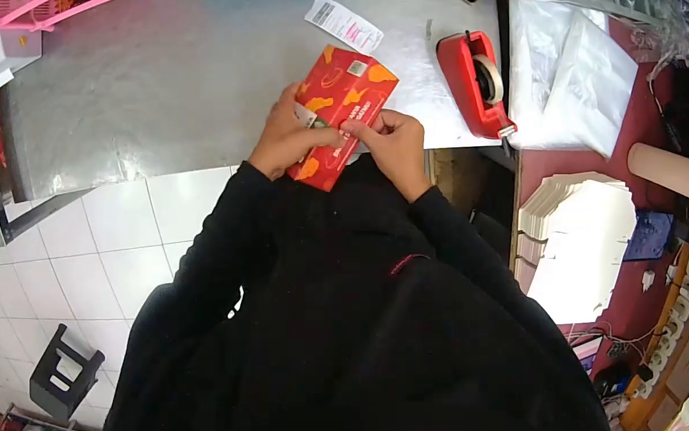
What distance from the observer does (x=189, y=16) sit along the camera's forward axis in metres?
0.519

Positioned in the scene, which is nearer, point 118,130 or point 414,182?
point 414,182

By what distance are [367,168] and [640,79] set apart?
2.397 feet

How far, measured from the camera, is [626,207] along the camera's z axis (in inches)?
24.61

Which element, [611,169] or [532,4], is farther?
[611,169]

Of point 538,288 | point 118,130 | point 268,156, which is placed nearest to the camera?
point 268,156

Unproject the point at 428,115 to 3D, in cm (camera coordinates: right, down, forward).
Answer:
(16.2, -19.3, 64.7)

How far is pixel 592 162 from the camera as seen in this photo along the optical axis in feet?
2.154

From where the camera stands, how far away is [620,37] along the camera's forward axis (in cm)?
57.0

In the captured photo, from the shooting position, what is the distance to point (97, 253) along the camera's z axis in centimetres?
150.4

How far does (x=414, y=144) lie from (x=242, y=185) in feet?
0.724

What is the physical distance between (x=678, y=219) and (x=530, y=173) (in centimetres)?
71.4

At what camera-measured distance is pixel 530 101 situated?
23.34 inches

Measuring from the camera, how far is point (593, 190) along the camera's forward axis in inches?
23.55

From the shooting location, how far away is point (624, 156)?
2.162 ft

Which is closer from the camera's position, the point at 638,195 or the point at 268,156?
the point at 268,156

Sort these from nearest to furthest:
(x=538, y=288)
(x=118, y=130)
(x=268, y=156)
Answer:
(x=268, y=156), (x=118, y=130), (x=538, y=288)

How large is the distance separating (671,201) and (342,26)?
1.070 meters

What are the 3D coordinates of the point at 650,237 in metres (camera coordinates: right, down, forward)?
(0.909, 0.068, 0.750)

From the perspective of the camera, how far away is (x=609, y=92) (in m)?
0.587

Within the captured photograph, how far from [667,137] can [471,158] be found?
2.454 ft

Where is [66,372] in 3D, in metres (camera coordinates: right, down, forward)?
(-1.984, 1.110, 1.722)

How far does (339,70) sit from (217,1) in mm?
326
